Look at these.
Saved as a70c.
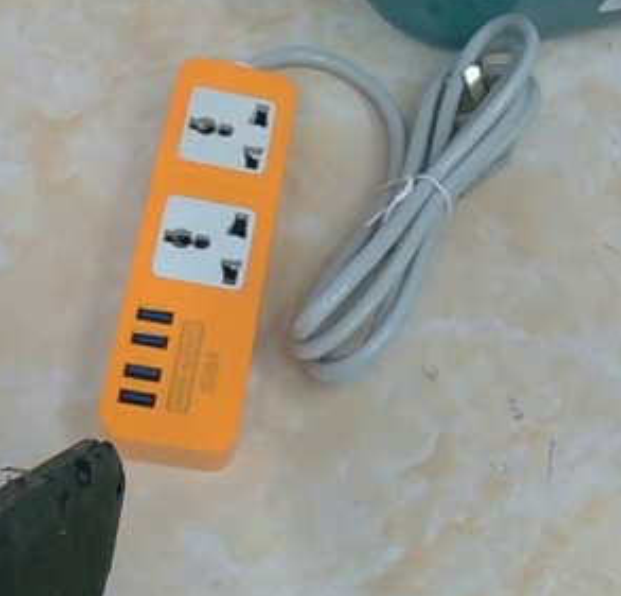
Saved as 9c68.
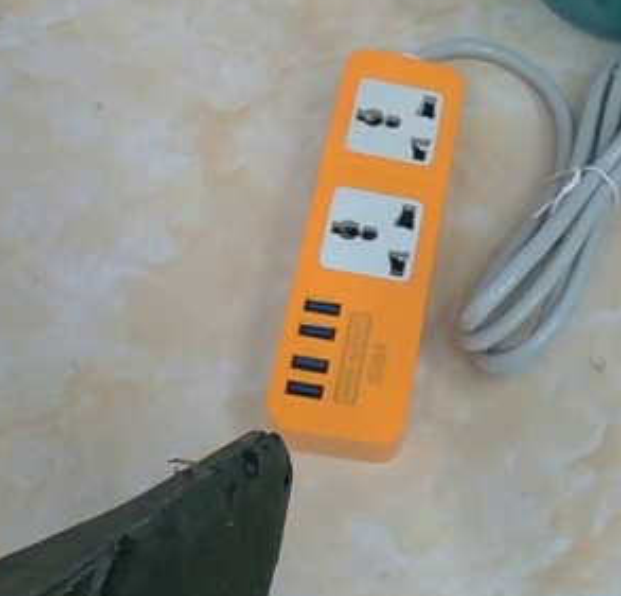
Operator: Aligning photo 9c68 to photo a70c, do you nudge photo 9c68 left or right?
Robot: left
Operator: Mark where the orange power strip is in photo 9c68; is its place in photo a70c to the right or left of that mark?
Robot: left
